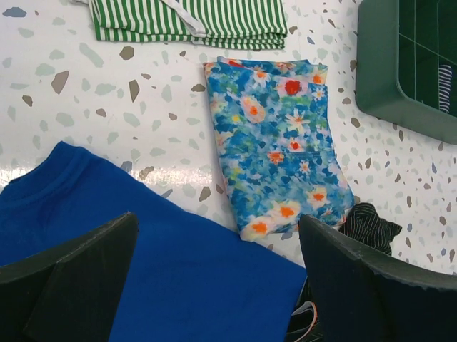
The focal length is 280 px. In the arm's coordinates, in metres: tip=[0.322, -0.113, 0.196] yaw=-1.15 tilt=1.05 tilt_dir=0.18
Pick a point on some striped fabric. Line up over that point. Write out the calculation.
Striped fabric: at (233, 24)
Spot straight below the gripper: (164, 219)
Offset right in the image ~ 0.080 m
Offset up in the image ~ 0.258 m
Image right, in the arm's axes = (cos(yaw), sin(yaw)) = (cos(-1.15), sin(-1.15)) = (0.408, -0.913)
Image up, in the arm's axes = (-sin(yaw), cos(yaw)) = (0.913, 0.408)
Move = offset right * image right + offset up * image up = 0.080 * (0.408, -0.913) + 0.258 * (0.913, 0.408) = (0.268, 0.032) m
Goal = tip + move = (0.322, -0.113) + (0.268, 0.032) = (0.590, -0.081) m
Distance to move = sqrt(0.268**2 + 0.032**2) = 0.270 m
Lined up before the move (within 0.02 m)? 0.270 >= 0.02, so no
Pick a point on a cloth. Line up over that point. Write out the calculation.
Cloth: at (281, 171)
Spot straight below the gripper: (164, 219)
Offset right in the image ~ 0.143 m
Offset up in the image ~ 0.060 m
Image right, in the arm's axes = (cos(yaw), sin(yaw)) = (cos(-1.15), sin(-1.15)) = (0.408, -0.913)
Image up, in the arm's axes = (-sin(yaw), cos(yaw)) = (0.913, 0.408)
Move = offset right * image right + offset up * image up = 0.143 * (0.408, -0.913) + 0.060 * (0.913, 0.408) = (0.113, -0.106) m
Goal = tip + move = (0.322, -0.113) + (0.113, -0.106) = (0.435, -0.219) m
Distance to move = sqrt(0.113**2 + (-0.106)**2) = 0.155 m
Lined up before the move (within 0.02 m)? 0.155 >= 0.02, so no
